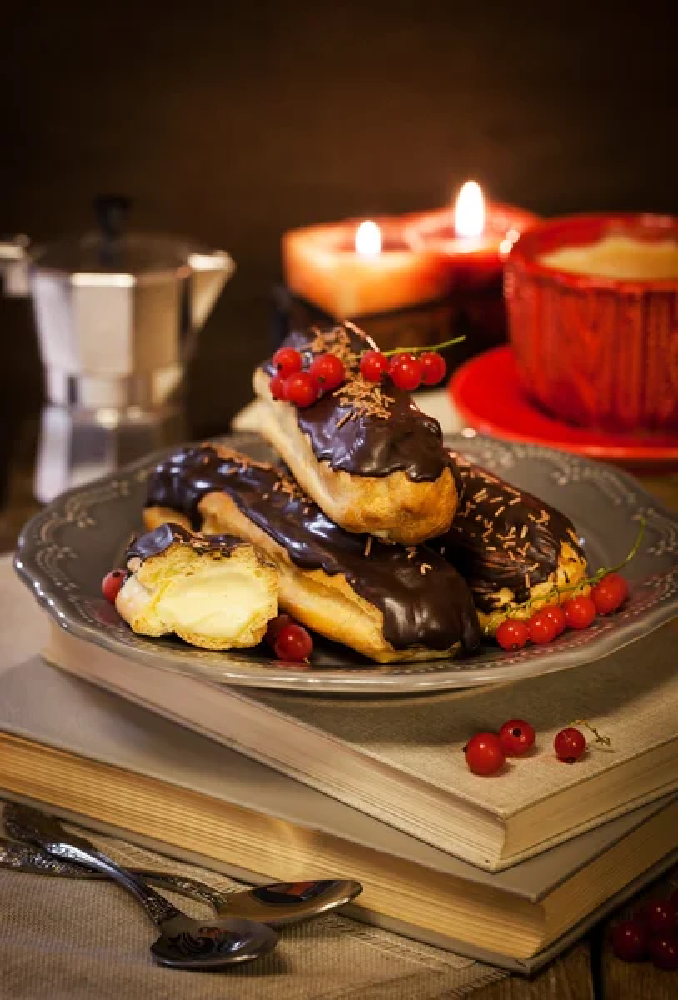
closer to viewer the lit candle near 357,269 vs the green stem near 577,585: the green stem
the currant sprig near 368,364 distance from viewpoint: 28.6 inches
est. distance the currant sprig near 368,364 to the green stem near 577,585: 4.0 inches
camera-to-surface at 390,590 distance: 26.9 inches
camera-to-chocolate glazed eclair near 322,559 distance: 27.5 inches
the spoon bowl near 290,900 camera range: 25.6 inches
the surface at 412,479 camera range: 26.8 inches
